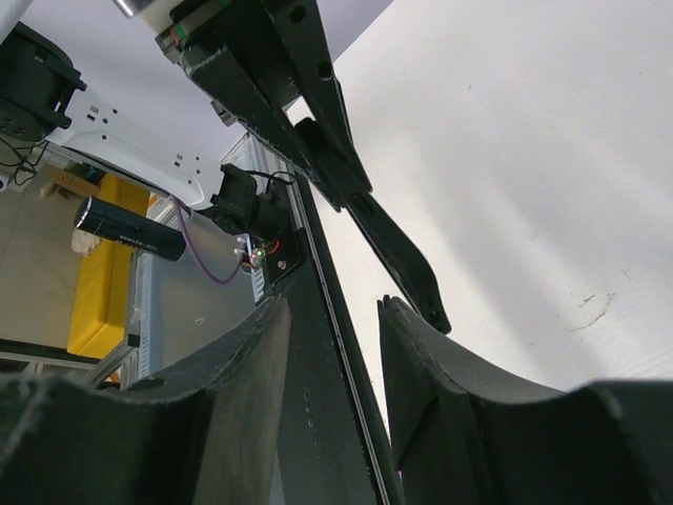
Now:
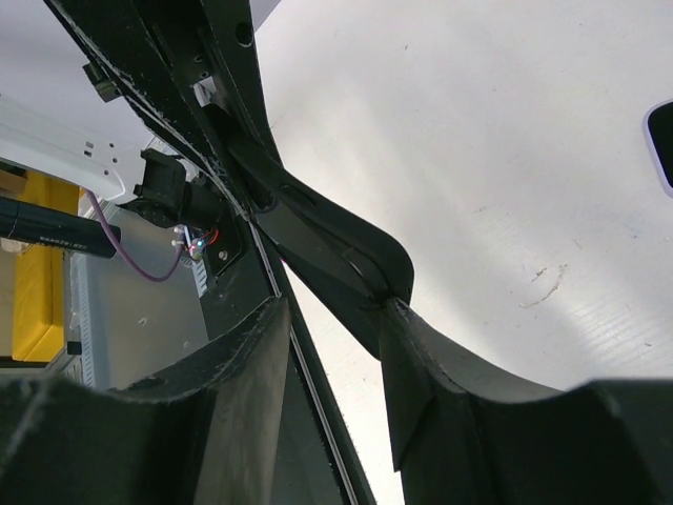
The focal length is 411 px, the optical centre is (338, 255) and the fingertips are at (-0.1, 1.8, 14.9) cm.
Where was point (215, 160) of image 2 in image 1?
[309, 169]
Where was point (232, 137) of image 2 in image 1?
[321, 150]
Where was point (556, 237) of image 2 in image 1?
[606, 267]
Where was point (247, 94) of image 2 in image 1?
[331, 116]
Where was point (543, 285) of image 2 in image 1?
[590, 311]
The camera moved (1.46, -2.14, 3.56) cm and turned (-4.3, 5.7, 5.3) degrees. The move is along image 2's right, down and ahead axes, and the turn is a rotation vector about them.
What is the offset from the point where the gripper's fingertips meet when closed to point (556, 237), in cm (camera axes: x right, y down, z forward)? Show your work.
Match in image 1: (606, 267)
Lens distortion: small
Without the rotation = (606, 267) rotated by (4.3, -5.7, -5.3) degrees = (550, 215)
Parallax in y = 215 - 237 = -22 px
Pixels from centre = 215 - 255 = -40 px
Depth = (focal length * move down - pixels from centre * move ahead) / parallax = (411 * (-2.14) - (-40) * 3.56) / (-22) = (-879.54 - (-142.4)) / (-22) = -737.14 / (-22) = 33.5 cm
Right of the camera ≈ 18.0 cm
Down from the camera ≈ -1.5 cm
Offset = (right, down, depth) - fingertips = (18.0, -1.5, 33.5) - (-0.1, 1.8, 14.9) = (18.1, -3.3, 18.6) cm
If I closed now, would that point be between the fingertips? no
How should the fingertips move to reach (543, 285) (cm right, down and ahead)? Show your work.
Match in image 1: (590, 311)
Lens distortion: small
Without the rotation = (590, 311) rotated by (4.3, -5.7, -5.3) degrees = (538, 257)
Parallax in y = 257 - 285 = -28 px
Pixels from centre = 257 - 255 = 2 px
Depth = (focal length * move down - pixels from centre * move ahead) / parallax = (411 * (-2.14) - 2 * 3.56) / (-28) = (-879.54 - 7.12) / (-28) = -886.66 / (-28) = 31.7 cm
Right of the camera ≈ 16.0 cm
Down from the camera ≈ 2.3 cm
Offset = (right, down, depth) - fingertips = (16.0, 2.3, 31.7) - (-0.1, 1.8, 14.9) = (16.1, 0.5, 16.8) cm
If I closed now, would that point be between the fingertips? no
